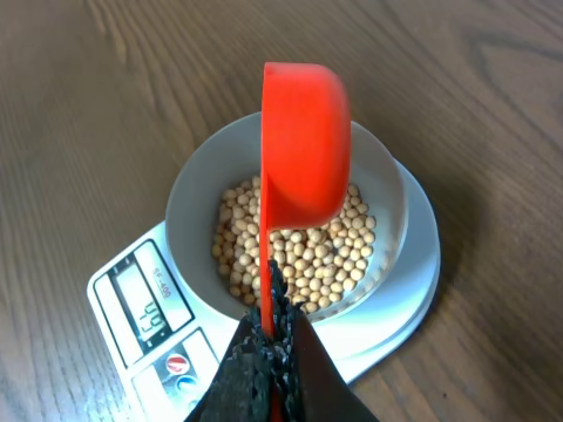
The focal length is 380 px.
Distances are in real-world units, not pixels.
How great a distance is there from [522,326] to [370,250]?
0.102 metres

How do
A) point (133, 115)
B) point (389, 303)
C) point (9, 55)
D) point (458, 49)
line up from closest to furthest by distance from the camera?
point (389, 303), point (458, 49), point (133, 115), point (9, 55)

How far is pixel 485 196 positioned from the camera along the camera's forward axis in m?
0.260

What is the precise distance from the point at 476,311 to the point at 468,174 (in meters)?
0.094

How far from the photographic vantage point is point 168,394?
0.221 meters

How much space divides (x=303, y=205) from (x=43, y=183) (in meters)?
0.313

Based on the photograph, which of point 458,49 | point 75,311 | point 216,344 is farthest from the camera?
point 458,49

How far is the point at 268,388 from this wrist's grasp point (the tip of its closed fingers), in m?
0.029

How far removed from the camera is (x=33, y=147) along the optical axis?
1.139 feet

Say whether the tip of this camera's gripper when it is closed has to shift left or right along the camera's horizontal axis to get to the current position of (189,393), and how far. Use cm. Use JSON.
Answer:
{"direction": "left", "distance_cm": 4.9}

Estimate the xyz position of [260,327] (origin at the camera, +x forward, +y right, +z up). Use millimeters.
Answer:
(86, -5, -26)

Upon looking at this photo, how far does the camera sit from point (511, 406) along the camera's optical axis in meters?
0.209

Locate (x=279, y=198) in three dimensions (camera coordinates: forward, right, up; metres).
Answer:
(0.100, -0.001, 0.003)

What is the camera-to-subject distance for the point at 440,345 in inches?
8.92

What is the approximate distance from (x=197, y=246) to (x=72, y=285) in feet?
0.451

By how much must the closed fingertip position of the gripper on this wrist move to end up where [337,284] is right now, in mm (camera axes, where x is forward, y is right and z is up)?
(111, 34, -5)

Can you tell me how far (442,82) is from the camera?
0.304 m

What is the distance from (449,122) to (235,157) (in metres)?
0.168

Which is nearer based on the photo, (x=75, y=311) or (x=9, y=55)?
(x=75, y=311)

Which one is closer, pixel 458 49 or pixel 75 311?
pixel 75 311

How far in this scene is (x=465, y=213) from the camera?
0.257 m

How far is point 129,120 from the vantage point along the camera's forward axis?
34.1 centimetres

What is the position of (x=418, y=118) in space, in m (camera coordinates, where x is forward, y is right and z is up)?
(0.293, 0.103, 0.070)

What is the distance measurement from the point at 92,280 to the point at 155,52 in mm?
237

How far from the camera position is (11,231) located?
31.1cm

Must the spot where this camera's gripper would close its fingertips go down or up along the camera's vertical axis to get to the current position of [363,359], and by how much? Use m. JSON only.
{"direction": "down", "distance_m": 0.046}

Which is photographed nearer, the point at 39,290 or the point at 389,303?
the point at 389,303
